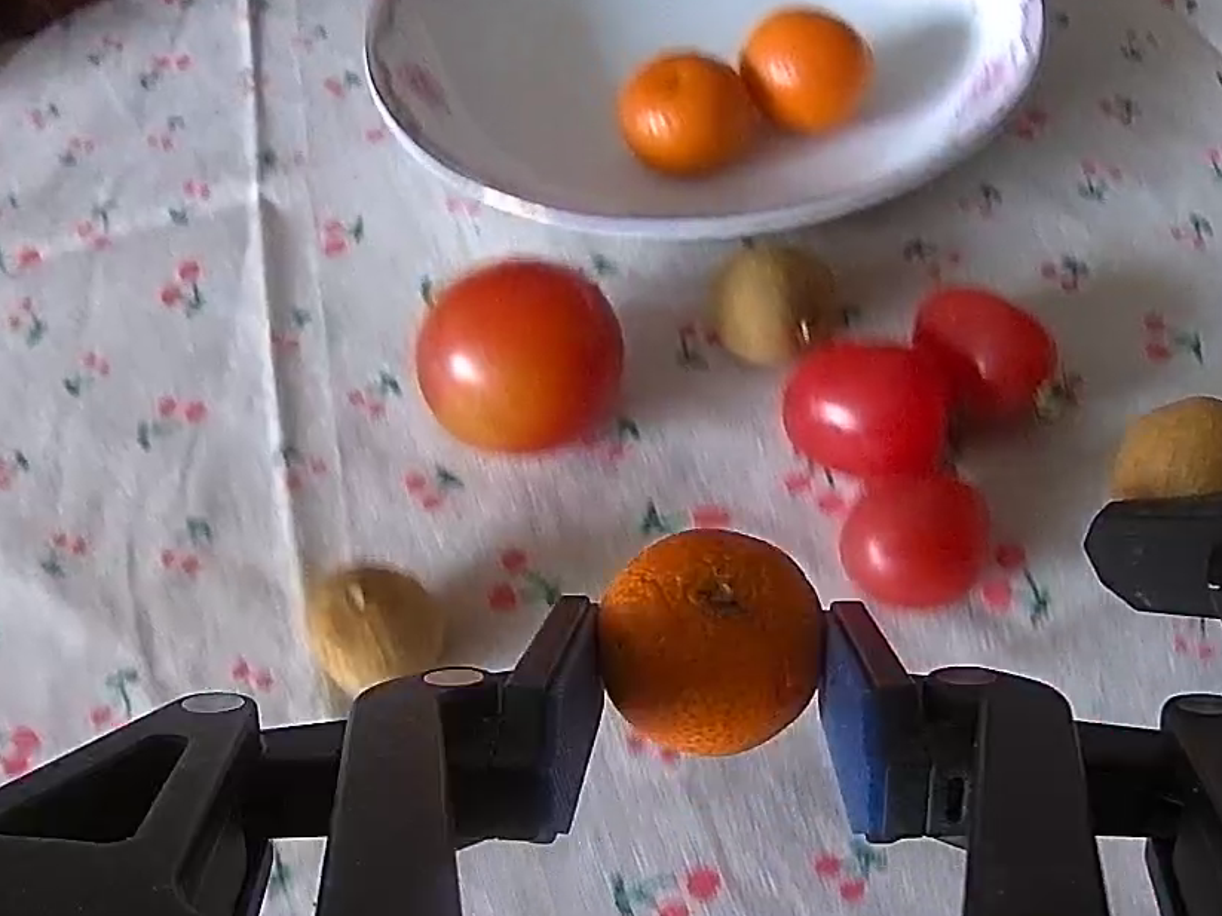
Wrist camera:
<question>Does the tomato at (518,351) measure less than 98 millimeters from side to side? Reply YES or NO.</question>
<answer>YES.</answer>
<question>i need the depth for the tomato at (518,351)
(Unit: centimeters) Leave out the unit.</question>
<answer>21.7</answer>
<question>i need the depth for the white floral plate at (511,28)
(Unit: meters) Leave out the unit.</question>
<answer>0.316</answer>
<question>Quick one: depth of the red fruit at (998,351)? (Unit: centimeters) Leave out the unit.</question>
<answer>22.8</answer>
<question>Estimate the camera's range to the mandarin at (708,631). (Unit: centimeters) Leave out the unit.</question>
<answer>14.0</answer>
